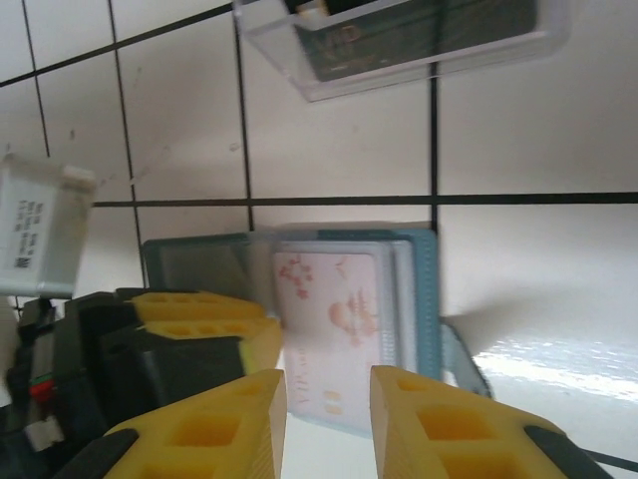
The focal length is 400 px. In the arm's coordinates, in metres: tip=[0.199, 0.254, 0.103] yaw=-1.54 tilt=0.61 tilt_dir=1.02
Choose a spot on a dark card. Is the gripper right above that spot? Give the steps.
Dark card: at (419, 30)
Where the gripper would land: (431, 296)
Gap right in the picture ≈ -0.002 m
Gap up in the picture ≈ 0.103 m
Picture right, in the arm's axes = (cos(yaw), sin(yaw)) = (cos(-1.54), sin(-1.54)) = (0.031, -1.000)
Picture up, in the arm's axes = (-sin(yaw), cos(yaw)) = (1.000, 0.031)
Move = gap right × picture right + gap up × picture up = -0.002 × (0.031, -1.000) + 0.103 × (1.000, 0.031) = (0.103, 0.005) m
Goal = tip + move = (0.199, 0.254) + (0.103, 0.005) = (0.302, 0.259) m
Distance to move = √(0.103² + 0.005²) = 0.103 m
Lined up (within 0.02 m)? 0.103 ≥ 0.02, so no
